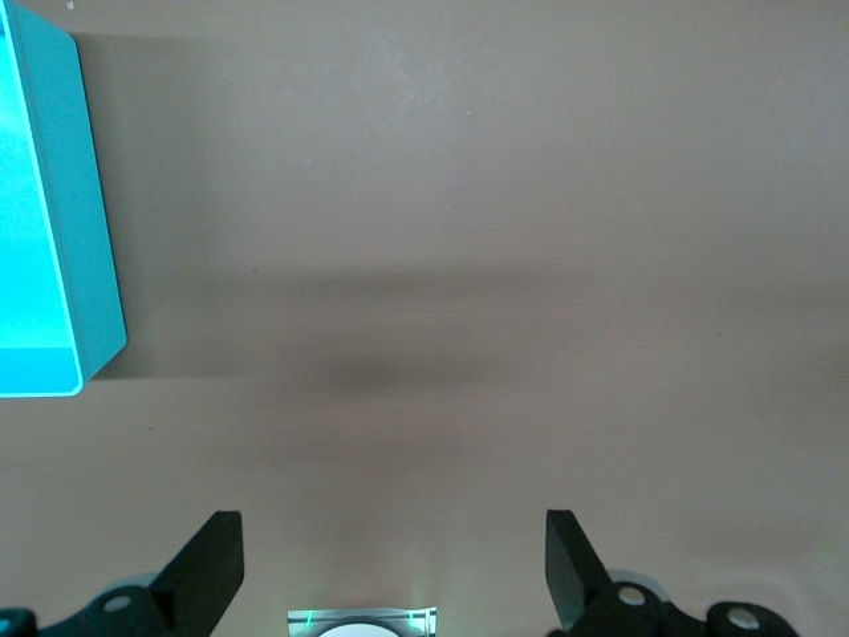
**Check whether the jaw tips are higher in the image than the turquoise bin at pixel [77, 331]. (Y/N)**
N

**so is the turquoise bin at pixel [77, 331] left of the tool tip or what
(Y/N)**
Y

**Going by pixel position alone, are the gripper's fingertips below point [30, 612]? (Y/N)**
N

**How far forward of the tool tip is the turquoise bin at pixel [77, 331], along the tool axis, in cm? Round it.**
29

